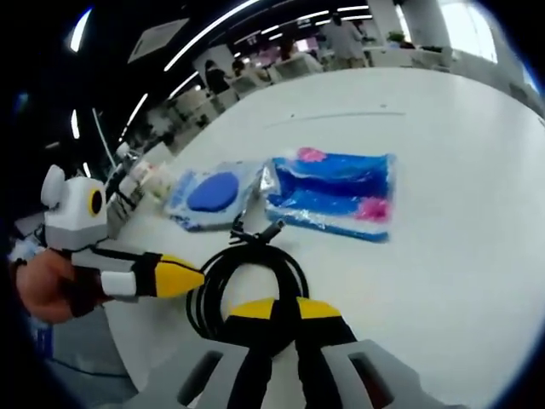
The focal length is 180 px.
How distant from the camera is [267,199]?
19.4cm

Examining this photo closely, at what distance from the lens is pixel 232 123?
0.550 metres

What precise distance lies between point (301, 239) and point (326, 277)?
45 millimetres

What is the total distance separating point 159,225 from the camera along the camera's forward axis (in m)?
0.308

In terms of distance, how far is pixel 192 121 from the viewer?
140.04 inches

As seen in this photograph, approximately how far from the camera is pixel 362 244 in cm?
13.8

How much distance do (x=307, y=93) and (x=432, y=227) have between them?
0.526 meters

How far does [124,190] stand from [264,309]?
181.5cm

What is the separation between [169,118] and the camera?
354.3cm

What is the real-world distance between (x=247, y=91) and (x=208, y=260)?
272.8 cm

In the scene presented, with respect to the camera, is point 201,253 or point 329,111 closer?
point 201,253

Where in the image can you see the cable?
[255, 267]

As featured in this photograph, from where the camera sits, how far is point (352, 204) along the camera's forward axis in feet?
0.516

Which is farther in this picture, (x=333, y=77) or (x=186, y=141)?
(x=186, y=141)

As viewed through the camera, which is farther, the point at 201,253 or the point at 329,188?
the point at 201,253

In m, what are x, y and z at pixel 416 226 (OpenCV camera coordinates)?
(0.118, 0.011, 0.124)

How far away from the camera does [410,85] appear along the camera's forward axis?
303 mm

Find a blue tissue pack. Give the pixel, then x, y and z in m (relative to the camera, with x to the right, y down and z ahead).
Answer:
[335,197], at (0.053, -0.015, 0.168)

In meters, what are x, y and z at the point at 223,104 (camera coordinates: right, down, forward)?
(-1.019, -1.957, 2.720)
